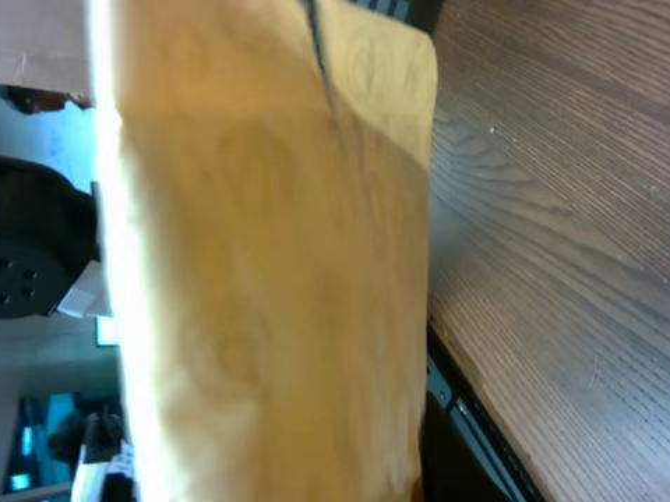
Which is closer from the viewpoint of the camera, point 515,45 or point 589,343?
point 589,343

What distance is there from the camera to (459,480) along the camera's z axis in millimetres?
60

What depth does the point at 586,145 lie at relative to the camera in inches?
12.79

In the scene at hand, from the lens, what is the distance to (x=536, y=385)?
1.195 ft

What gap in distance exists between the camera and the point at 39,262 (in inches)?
11.04

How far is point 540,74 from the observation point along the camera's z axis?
36.7 centimetres

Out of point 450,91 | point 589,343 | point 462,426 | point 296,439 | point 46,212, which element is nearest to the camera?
point 296,439

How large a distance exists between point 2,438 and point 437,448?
4.04 meters

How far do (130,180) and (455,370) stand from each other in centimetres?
45.1

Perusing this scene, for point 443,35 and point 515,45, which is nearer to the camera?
point 515,45

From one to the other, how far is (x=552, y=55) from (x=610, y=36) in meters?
0.05

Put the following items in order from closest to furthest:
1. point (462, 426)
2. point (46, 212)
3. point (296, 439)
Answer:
1. point (296, 439)
2. point (46, 212)
3. point (462, 426)

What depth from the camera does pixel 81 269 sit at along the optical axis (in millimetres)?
297

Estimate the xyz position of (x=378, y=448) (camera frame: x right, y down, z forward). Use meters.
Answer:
(0.007, 0.029, 0.066)

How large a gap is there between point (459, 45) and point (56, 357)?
3.66 m

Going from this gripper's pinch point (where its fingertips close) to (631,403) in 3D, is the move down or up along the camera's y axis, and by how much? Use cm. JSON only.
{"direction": "down", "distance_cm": 6.8}

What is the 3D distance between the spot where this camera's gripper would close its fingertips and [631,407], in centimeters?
28.3

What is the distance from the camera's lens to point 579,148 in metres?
0.33

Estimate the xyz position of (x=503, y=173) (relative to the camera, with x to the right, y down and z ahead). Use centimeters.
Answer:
(15.5, -7.1, 40.5)

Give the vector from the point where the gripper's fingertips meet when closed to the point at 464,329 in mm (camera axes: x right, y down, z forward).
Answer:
(124, 45, 355)

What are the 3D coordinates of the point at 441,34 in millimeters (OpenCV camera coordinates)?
(119, -242, 494)

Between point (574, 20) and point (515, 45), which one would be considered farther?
point (515, 45)

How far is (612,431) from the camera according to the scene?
30.1cm

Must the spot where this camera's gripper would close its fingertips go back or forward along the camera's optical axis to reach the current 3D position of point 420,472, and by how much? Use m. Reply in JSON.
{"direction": "back", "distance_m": 0.033}

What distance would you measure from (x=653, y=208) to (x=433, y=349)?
10.86 inches

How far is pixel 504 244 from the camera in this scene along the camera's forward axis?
1.316 ft

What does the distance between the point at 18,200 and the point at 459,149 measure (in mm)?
373
